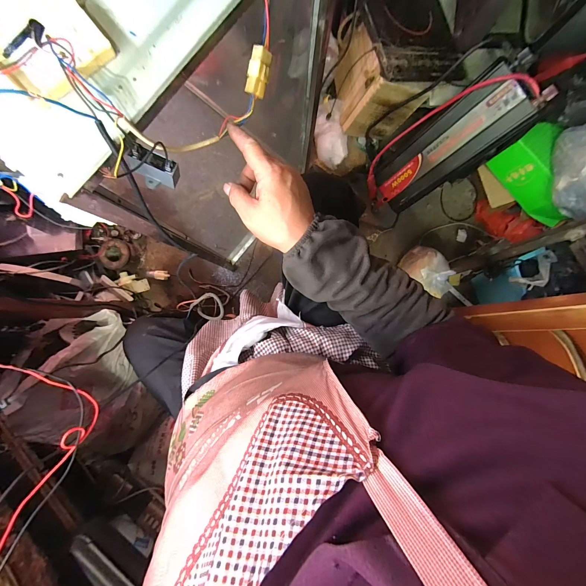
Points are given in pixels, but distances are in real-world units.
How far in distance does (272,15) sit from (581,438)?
1171 mm

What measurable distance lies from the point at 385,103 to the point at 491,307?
0.75m

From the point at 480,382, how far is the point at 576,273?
2.672ft

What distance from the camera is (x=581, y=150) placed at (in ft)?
2.31

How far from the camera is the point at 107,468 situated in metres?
0.92

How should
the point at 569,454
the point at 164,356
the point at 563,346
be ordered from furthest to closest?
the point at 164,356, the point at 563,346, the point at 569,454

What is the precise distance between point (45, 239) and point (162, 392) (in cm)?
110.9

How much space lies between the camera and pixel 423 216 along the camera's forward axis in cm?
113.5

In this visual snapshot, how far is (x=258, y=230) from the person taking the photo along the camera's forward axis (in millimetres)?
327

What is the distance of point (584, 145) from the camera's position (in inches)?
27.59

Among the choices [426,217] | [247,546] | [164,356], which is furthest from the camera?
[426,217]

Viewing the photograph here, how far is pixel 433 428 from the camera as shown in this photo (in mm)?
176

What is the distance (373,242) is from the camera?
1.13m

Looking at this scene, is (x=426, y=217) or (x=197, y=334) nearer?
(x=197, y=334)

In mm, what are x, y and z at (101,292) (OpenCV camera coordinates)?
(-708, -3, 1030)

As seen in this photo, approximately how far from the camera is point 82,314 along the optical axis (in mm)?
774

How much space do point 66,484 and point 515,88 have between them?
5.497 ft

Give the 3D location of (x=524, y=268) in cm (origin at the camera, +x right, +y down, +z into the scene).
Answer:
(72.5, -7.5, 87.2)

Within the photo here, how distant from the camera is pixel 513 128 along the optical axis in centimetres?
73.9

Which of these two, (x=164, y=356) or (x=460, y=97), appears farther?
(x=460, y=97)

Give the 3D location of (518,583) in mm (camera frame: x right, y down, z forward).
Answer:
(91, 117, 112)

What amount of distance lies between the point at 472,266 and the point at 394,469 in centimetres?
105.9

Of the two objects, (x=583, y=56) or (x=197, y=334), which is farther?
(x=583, y=56)
